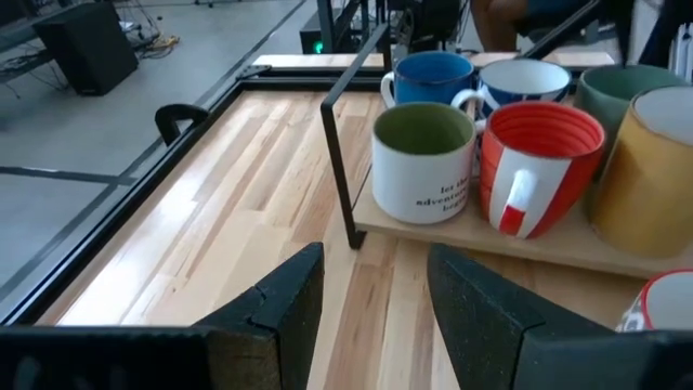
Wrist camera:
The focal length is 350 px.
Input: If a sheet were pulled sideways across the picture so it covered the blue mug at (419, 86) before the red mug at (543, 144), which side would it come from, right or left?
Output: Left
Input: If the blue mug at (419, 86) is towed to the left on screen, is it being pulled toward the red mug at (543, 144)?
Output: No
